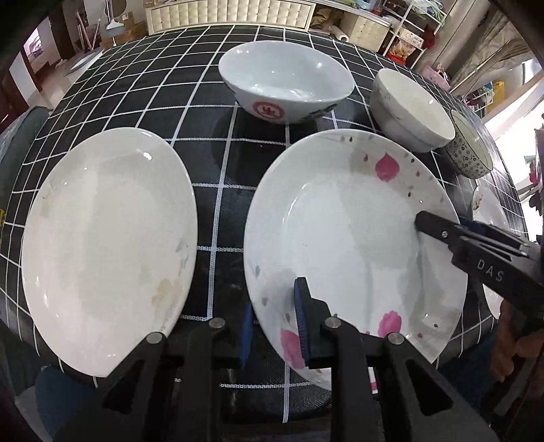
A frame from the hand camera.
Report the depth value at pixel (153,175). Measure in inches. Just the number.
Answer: 4.8
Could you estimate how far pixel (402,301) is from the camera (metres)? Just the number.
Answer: 0.136
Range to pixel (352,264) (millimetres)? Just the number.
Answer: 138
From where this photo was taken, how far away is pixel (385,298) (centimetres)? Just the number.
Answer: 13.4
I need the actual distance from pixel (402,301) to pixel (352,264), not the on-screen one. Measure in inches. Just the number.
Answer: 2.2
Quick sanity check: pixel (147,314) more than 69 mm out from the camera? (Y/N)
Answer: Y
